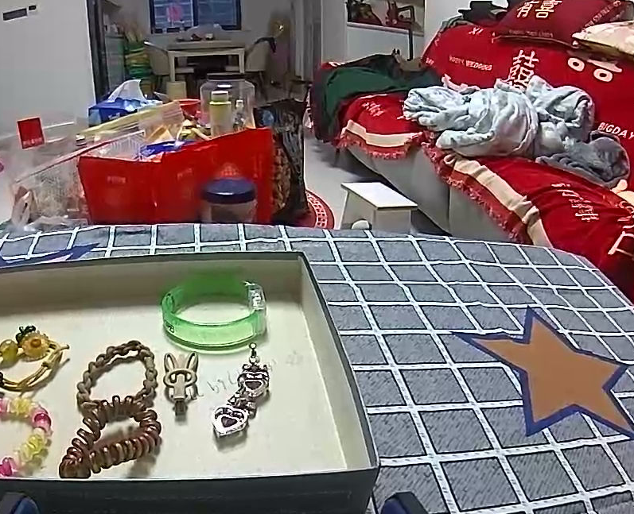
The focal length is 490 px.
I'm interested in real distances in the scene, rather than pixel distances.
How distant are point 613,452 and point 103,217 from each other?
0.789 meters

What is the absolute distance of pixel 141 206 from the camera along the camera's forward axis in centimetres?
75.7

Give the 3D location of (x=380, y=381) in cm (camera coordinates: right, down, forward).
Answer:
(4.1, 7.5, 29.6)

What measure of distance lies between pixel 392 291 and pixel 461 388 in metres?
0.123

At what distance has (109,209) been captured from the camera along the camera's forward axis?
774 millimetres

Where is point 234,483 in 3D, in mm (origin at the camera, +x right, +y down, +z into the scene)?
(-31, 88, 175)

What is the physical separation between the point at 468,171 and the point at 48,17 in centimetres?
425.6

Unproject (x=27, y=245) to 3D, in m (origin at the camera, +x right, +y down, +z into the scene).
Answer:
(-0.294, -0.024, 0.444)

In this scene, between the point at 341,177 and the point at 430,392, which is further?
the point at 341,177

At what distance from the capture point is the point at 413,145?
1.805 meters

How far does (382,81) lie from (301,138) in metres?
1.894

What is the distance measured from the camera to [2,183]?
2.624 meters

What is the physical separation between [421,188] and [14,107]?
4043 mm

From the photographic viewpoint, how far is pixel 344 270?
437mm

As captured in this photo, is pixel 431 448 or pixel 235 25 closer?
pixel 431 448

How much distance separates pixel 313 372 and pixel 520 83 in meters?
2.192

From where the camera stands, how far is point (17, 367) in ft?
0.870

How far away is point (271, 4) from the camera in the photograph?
5.663 metres

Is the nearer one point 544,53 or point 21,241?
point 21,241

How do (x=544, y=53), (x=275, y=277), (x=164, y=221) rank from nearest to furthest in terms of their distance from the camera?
(x=275, y=277) → (x=164, y=221) → (x=544, y=53)

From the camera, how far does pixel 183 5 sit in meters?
5.470

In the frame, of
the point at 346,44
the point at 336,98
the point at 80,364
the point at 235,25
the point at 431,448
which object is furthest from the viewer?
the point at 235,25

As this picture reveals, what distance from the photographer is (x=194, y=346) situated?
0.995 feet
